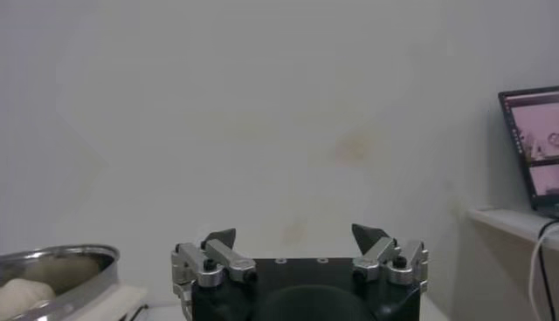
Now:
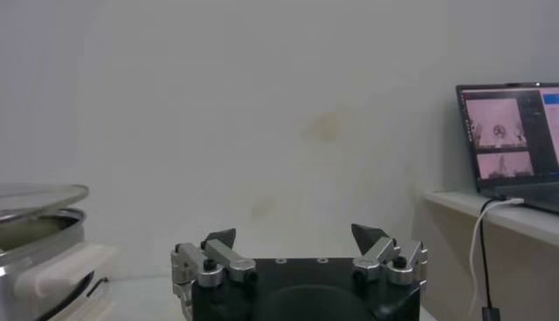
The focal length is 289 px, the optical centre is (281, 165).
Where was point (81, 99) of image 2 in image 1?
[121, 135]
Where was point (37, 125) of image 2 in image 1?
[85, 161]
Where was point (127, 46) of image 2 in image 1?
[159, 83]
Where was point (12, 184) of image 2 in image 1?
[65, 216]
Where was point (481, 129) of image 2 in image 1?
[533, 139]
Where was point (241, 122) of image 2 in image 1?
[270, 147]
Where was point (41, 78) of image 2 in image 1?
[87, 118]
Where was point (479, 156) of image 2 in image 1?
[532, 169]
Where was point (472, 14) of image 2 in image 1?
[512, 15]
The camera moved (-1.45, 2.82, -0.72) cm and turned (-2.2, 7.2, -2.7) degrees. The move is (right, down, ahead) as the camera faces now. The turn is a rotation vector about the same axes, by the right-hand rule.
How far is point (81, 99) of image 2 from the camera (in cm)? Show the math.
Same point in image 1: (121, 135)
Lens distortion: small
Without the rotation = (121, 135) rotated by (2.2, -7.2, 2.7) degrees = (71, 112)
Shift in y = 112 - 99 = 13 px
Pixels from centre = 112 - 165 = -53 px
Depth = (focal length * move down - pixels from centre * move ahead) / shift = (289 * 2.82 - (-53) * (-0.72)) / 13 = (814.98 - 38.16) / 13 = 776.82 / 13 = 59.8 cm
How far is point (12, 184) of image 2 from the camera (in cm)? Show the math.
Same point in image 1: (65, 216)
Lens distortion: small
Without the rotation = (65, 216) rotated by (2.2, -7.2, 2.7) degrees = (1, 198)
Shift in y = 198 - 184 = 14 px
Pixels from centre = 198 - 165 = 33 px
Depth = (focal length * move down - pixels from centre * move ahead) / shift = (289 * 2.82 - 33 * (-0.72)) / 14 = (814.98 - (-23.76)) / 14 = 838.74 / 14 = 59.9 cm
